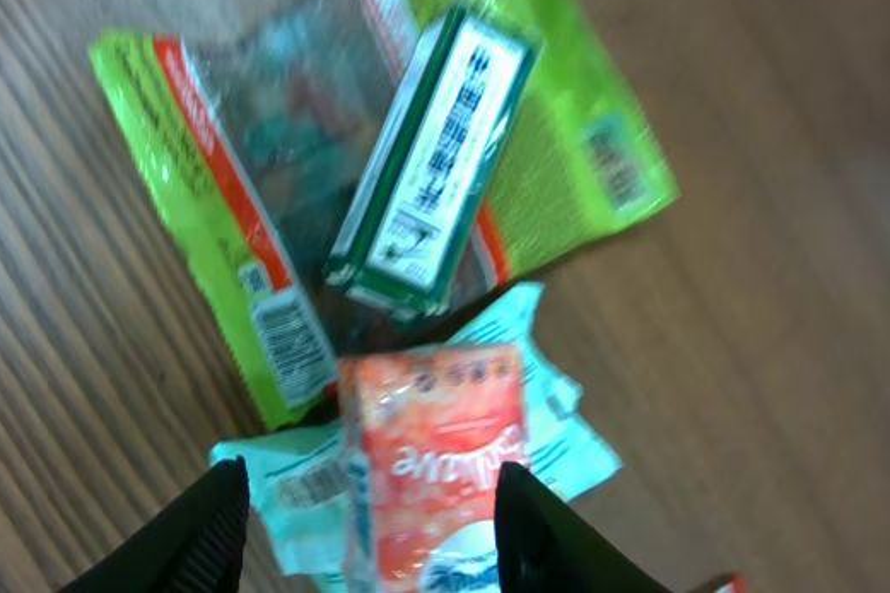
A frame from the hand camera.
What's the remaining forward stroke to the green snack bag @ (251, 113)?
Around 11 centimetres.
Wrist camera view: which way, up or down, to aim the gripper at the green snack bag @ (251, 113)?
Up.
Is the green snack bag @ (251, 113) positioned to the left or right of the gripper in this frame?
Left.
